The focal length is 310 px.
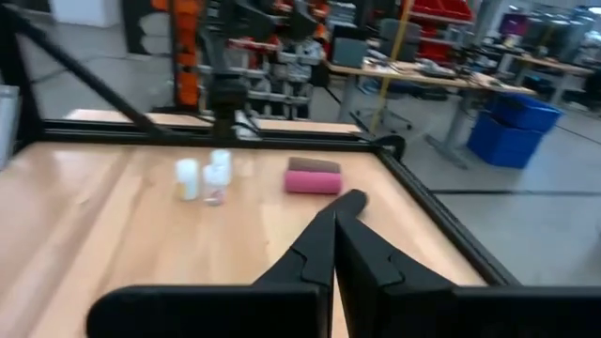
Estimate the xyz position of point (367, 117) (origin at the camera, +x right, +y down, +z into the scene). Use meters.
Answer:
(0.744, -0.618, 3.487)

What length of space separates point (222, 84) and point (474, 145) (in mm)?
3366

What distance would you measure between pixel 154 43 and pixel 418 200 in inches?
102.65

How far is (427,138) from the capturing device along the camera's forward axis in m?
3.420

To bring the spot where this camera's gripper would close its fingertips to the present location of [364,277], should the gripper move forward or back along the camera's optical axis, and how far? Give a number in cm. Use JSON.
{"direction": "back", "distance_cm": 4.2}

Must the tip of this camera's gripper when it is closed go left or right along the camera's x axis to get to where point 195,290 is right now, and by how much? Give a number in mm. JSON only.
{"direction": "left", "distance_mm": 23}

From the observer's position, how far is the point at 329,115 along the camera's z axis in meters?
3.415

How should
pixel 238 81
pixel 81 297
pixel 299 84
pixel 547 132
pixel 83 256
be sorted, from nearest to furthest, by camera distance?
pixel 81 297, pixel 83 256, pixel 238 81, pixel 299 84, pixel 547 132

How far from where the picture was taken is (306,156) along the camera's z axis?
0.691 m

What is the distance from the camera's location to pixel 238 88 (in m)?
0.621

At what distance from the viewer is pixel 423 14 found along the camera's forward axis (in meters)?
4.519

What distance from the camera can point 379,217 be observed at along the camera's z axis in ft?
1.727

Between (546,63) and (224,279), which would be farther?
(546,63)

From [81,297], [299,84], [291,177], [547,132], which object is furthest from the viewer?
[547,132]

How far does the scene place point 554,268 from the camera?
1.837 m

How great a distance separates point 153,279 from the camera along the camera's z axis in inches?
13.97

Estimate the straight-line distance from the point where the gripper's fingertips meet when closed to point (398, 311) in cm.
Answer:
6.0

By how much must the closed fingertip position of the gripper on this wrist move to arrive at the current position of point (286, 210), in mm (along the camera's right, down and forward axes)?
(-37, 47, 396)

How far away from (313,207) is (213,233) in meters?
0.172

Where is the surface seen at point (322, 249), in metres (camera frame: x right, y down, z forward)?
(0.005, 0.019, 0.074)

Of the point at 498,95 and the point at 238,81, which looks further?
the point at 498,95

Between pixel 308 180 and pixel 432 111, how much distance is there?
4.142 metres

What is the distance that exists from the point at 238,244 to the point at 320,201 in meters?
0.177

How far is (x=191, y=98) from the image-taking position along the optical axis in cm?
263.6

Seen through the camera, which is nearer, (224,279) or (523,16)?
(224,279)

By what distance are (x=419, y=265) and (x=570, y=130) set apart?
5.761 meters

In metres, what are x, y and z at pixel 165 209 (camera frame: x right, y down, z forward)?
(-0.210, 0.059, 0.463)
